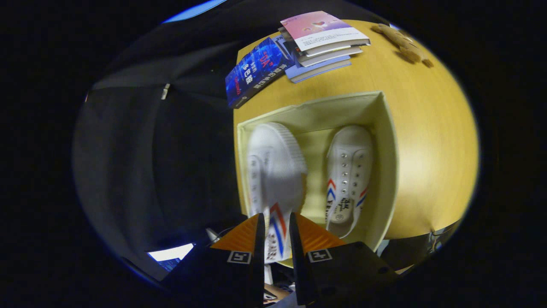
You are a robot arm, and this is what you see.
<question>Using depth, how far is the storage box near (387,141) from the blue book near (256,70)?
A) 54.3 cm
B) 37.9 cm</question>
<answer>B</answer>
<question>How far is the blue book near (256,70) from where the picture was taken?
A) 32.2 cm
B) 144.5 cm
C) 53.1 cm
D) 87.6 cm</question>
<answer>A</answer>
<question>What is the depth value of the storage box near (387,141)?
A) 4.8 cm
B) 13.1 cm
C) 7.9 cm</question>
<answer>B</answer>
